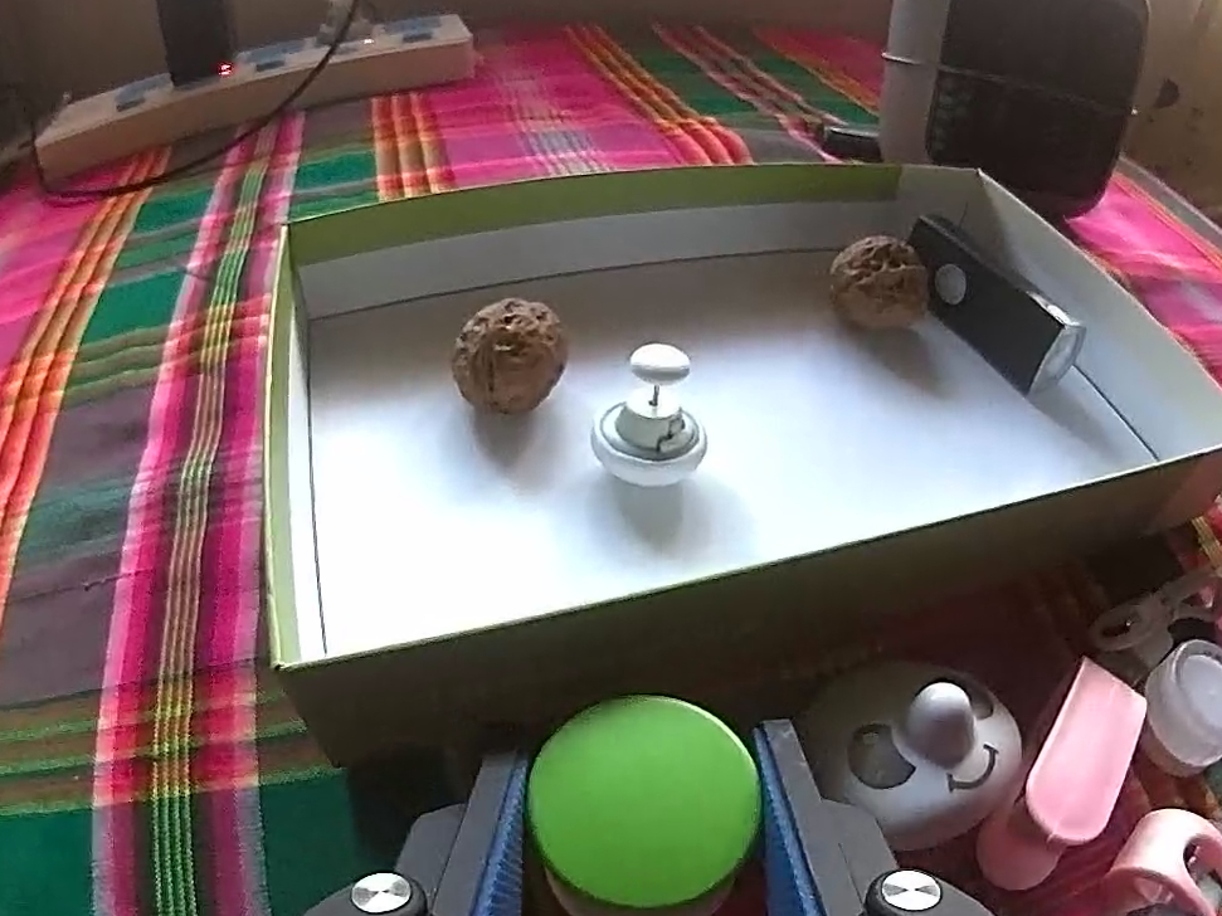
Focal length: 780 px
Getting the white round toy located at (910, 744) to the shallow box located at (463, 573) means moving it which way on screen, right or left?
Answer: left
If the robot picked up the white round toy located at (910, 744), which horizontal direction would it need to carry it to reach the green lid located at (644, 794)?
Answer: left
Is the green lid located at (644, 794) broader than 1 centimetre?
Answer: yes
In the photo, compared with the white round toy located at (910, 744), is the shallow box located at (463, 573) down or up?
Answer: up
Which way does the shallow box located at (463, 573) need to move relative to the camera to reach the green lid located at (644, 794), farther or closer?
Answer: closer
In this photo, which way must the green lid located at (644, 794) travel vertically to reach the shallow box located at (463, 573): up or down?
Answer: up
